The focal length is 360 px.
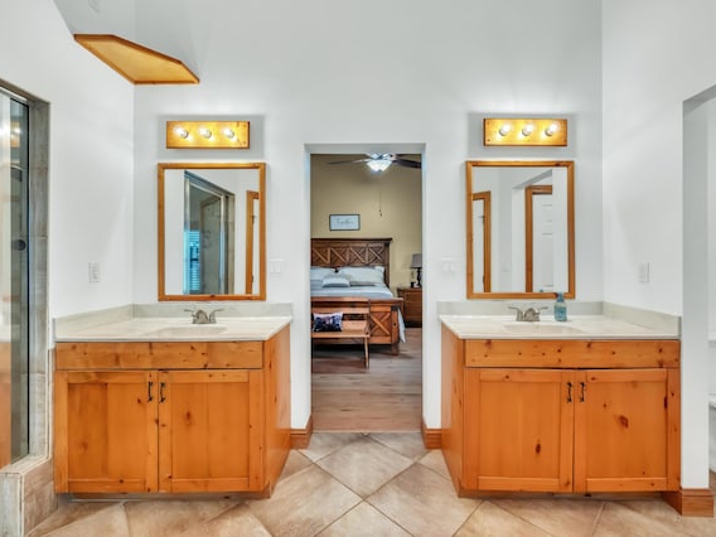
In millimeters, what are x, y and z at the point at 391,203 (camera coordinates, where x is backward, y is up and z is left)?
(-6856, 1243, -653)

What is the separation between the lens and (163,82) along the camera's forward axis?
7.82 ft

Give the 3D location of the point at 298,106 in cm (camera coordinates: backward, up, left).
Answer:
(-239, 107, 39)

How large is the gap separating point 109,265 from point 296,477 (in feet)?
5.53

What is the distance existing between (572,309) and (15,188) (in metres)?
3.15

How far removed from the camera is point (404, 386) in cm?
346

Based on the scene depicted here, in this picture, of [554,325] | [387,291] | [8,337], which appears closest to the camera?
[8,337]

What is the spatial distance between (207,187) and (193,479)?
5.67 feet

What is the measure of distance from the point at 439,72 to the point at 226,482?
106 inches

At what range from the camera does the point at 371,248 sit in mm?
6624

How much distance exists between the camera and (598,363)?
1.74 meters

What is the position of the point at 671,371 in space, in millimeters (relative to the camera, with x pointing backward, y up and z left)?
(-1724, -510, -1556)

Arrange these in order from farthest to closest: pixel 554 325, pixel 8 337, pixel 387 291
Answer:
pixel 387 291
pixel 554 325
pixel 8 337

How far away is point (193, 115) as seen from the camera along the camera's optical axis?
241 cm

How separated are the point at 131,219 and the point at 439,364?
2.24 m

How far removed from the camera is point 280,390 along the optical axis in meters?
2.15

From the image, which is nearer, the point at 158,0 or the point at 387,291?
the point at 158,0

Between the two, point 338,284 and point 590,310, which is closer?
point 590,310

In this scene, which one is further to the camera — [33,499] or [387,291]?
[387,291]

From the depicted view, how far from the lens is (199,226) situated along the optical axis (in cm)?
245

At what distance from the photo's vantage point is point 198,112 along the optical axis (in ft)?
7.90

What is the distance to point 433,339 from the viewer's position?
237cm

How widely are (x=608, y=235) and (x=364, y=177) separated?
506 centimetres
